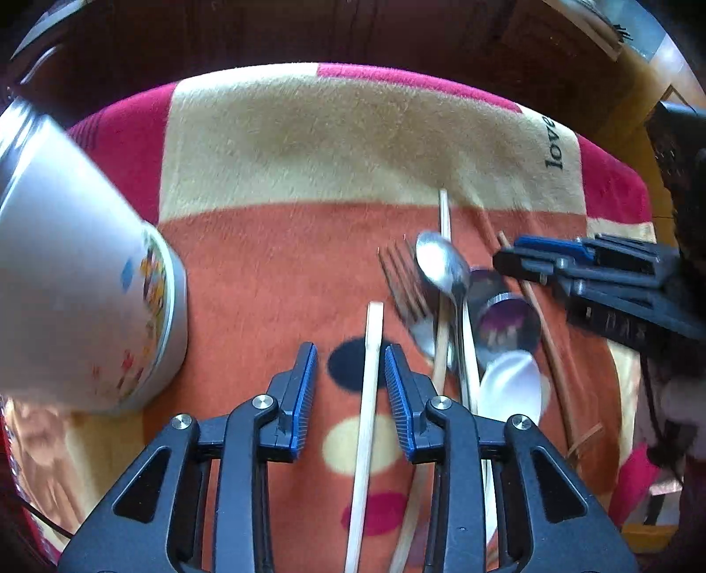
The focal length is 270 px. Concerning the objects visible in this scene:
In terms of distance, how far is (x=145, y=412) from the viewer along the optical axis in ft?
0.33

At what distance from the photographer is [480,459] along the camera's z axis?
0.06 m

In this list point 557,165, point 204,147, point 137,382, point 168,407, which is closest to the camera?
point 137,382

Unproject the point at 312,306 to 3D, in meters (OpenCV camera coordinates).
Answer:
(-0.018, 0.009, 0.134)

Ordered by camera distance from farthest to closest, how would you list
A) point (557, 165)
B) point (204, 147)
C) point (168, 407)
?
point (557, 165) → point (204, 147) → point (168, 407)

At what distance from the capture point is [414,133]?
147 millimetres

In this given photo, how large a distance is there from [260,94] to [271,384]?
0.16 meters

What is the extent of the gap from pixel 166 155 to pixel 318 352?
0.487 feet

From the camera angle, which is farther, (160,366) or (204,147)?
(204,147)

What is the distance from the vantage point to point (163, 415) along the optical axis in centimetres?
10.4

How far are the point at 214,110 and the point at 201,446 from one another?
6.69 inches

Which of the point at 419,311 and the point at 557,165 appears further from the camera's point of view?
the point at 557,165

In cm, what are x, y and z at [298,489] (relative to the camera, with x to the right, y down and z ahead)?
(-2.4, 9.5, 10.2)

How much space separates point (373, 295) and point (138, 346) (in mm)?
112

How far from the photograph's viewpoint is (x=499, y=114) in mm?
149

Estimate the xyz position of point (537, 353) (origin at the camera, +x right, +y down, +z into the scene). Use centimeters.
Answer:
(12.1, 4.2, 14.2)

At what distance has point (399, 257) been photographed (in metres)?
0.15

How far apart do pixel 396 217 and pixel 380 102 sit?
2.95 inches

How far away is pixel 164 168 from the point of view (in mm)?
126

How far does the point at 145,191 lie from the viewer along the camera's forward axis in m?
0.13

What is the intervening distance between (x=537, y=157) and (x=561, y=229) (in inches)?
2.46

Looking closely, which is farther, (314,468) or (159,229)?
(159,229)

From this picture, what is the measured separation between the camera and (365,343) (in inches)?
5.18
